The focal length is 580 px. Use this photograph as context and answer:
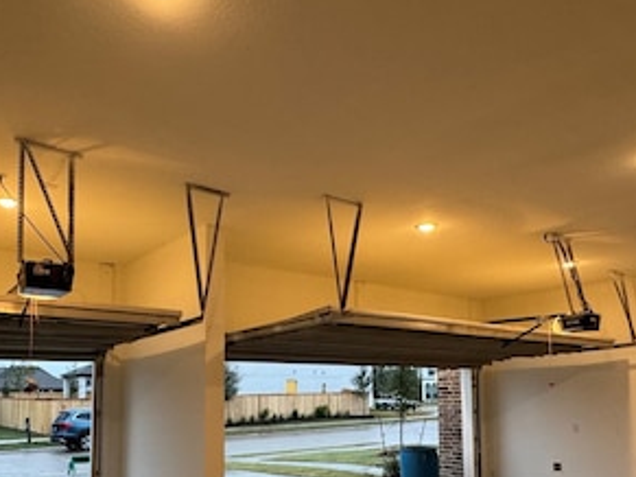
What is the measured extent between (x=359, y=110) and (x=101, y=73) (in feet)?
4.10

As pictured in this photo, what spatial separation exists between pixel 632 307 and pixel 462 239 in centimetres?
311

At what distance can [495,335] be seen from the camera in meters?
5.34

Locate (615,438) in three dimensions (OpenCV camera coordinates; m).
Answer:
(3.71, 2.53, 6.95)

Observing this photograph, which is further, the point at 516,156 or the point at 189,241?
the point at 189,241

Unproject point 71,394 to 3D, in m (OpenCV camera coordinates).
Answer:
(-10.68, 6.82, 23.70)

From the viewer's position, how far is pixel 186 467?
4.51 m

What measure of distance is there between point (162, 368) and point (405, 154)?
3.00 metres

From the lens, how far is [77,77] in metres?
2.78

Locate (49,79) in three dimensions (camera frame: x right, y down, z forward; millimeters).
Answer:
(-1232, -689, 2782)

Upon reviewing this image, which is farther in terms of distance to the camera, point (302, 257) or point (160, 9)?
point (302, 257)

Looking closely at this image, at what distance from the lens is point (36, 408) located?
19197 millimetres

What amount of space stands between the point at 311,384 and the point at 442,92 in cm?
2666

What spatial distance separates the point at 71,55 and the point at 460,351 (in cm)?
516

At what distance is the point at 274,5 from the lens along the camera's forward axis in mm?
2337

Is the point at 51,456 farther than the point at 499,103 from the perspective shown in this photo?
Yes

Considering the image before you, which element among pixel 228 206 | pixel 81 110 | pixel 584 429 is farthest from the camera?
pixel 584 429

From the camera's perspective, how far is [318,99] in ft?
9.93

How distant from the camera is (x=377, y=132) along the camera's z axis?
11.1ft

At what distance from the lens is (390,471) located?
9289 millimetres

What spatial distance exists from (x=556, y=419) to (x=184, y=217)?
576 cm

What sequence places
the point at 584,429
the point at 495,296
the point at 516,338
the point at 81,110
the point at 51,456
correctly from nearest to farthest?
the point at 81,110 → the point at 516,338 → the point at 584,429 → the point at 495,296 → the point at 51,456

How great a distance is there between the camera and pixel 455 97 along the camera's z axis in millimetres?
3030
